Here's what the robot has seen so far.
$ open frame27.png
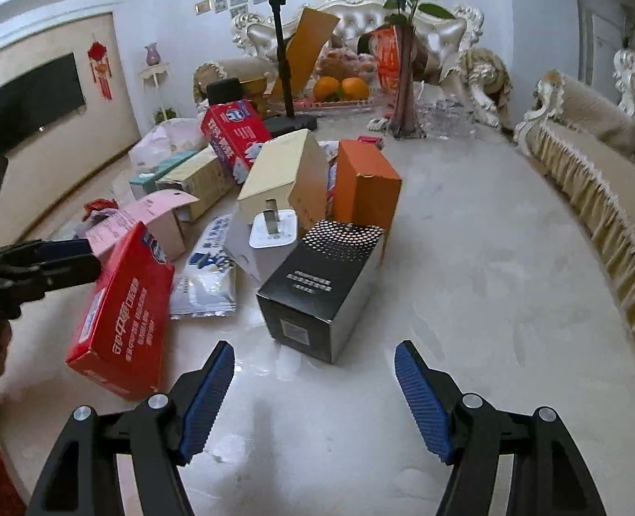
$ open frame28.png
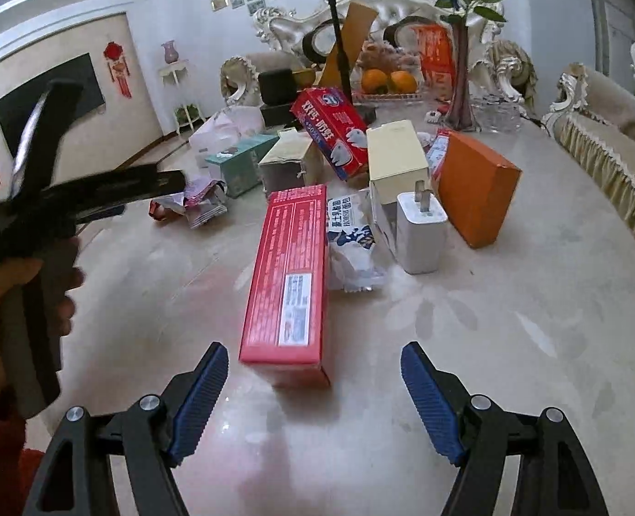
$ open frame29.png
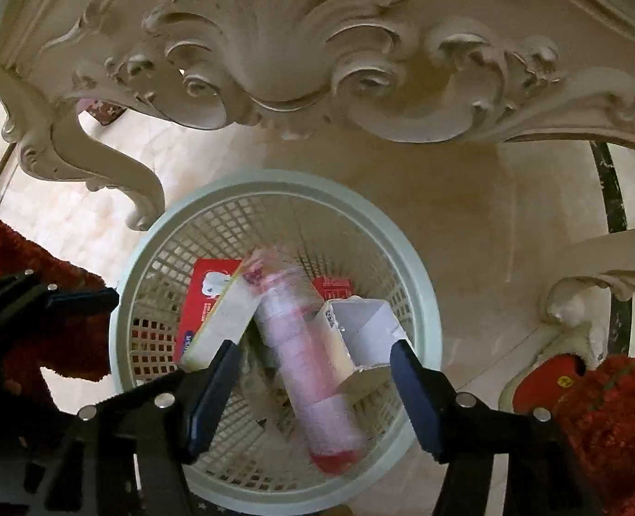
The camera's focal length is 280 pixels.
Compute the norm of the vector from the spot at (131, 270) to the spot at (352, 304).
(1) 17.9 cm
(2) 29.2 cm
1
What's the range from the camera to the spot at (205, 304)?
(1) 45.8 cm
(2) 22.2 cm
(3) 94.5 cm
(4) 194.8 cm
2
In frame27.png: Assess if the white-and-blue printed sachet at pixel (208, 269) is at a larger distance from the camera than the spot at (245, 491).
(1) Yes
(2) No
1
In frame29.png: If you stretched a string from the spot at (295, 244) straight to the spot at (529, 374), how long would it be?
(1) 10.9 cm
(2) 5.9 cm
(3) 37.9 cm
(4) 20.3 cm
3
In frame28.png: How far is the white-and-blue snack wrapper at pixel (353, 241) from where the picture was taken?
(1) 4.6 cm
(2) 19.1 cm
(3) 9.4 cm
2
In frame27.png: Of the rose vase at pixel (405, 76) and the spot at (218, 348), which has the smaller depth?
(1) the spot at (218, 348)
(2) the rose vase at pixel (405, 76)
1
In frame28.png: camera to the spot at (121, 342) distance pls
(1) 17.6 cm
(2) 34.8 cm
1
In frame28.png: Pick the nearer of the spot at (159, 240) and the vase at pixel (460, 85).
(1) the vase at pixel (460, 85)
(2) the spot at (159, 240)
2
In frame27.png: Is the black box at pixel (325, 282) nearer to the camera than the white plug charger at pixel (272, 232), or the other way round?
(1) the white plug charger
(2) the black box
2
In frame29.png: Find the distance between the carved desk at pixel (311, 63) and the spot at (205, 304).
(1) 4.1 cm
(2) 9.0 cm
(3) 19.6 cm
3
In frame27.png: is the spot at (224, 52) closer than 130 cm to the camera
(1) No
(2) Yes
1
